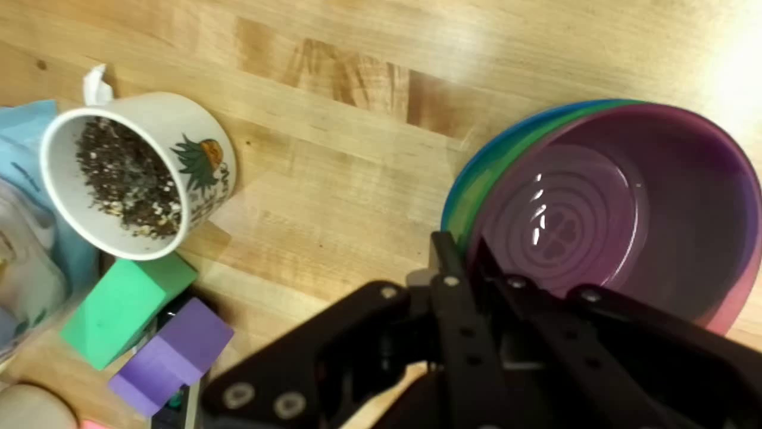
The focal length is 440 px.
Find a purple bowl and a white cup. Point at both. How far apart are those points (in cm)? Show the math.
Purple bowl: pixel (620, 210), depth ≈ 20.4 cm
White cup: pixel (168, 120), depth ≈ 21.3 cm
Gap in the image plane ≈ 22.0 cm
Depth gap = 21.3 - 20.4 = 0.9 cm
Distance = sqrt(gap in the image plane^2 + depth gap^2) = sqrt(22.0^2 + 0.9^2) = 22.0 cm
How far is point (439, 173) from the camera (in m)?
0.23
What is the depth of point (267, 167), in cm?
25.4
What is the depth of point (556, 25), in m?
0.19
